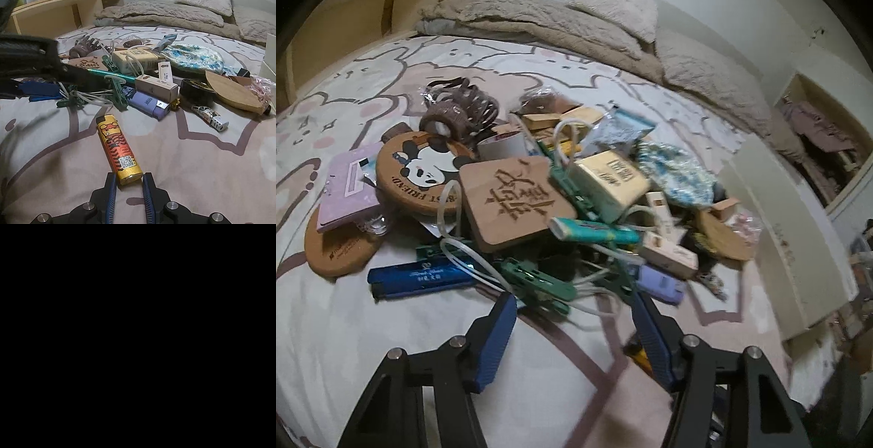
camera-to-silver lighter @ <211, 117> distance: 151 mm
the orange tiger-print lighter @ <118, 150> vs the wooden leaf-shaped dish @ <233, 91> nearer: the orange tiger-print lighter
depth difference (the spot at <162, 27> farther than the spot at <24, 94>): 602 mm
